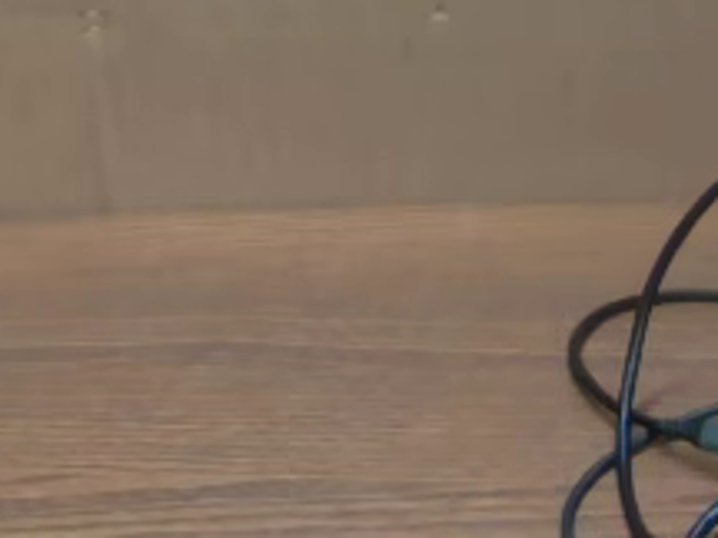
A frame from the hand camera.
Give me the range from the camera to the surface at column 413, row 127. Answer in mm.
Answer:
Roughly 621 millimetres
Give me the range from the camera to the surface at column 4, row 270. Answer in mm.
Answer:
Roughly 574 millimetres
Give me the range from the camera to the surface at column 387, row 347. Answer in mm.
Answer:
Roughly 496 millimetres
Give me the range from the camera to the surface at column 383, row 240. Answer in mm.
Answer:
Roughly 598 millimetres
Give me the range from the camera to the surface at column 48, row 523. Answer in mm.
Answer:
Roughly 387 millimetres
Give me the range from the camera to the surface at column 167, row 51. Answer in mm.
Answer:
Roughly 602 millimetres
